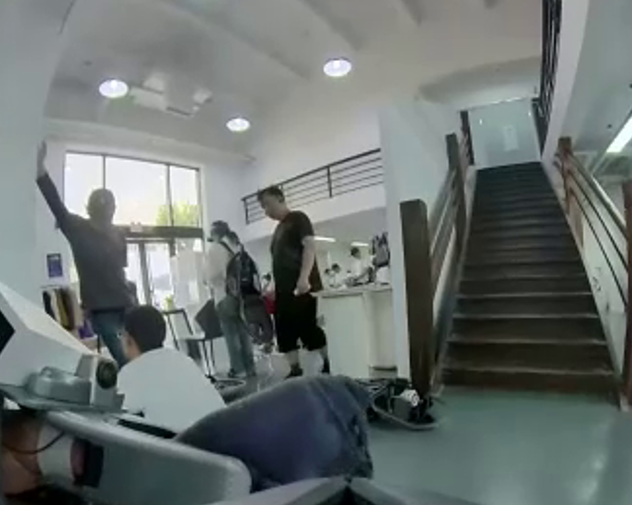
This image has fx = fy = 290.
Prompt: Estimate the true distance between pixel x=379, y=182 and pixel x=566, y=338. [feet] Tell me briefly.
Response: roughly 18.2 feet

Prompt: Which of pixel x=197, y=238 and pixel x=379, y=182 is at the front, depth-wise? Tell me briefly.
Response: Going with pixel x=379, y=182.

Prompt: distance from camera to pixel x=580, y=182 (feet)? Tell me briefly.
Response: Its depth is about 7.9 feet.

